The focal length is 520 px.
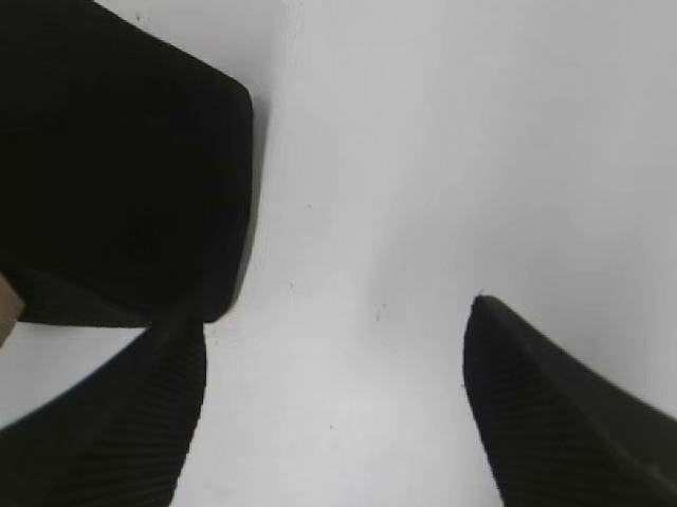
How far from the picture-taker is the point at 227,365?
0.33 metres

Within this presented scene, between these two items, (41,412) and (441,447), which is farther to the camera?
(441,447)

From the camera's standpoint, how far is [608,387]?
8.3 cm

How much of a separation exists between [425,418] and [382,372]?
0.04 meters

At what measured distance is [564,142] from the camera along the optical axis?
30.7 centimetres

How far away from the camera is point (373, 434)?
1.016ft

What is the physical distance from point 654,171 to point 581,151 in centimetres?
4.0

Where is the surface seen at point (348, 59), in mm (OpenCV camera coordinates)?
(5, -115, 341)

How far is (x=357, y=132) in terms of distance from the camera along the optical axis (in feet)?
1.09

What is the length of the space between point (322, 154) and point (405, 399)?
16.1 cm

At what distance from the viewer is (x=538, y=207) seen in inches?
12.02

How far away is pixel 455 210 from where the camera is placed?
315 millimetres

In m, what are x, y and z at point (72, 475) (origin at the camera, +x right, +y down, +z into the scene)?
(-0.032, 0.029, 0.063)

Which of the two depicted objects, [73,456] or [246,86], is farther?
[246,86]

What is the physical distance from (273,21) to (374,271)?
0.18 metres

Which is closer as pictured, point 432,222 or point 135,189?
point 135,189

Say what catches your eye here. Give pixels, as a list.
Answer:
- bag (116, 169)

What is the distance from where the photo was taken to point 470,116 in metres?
0.32
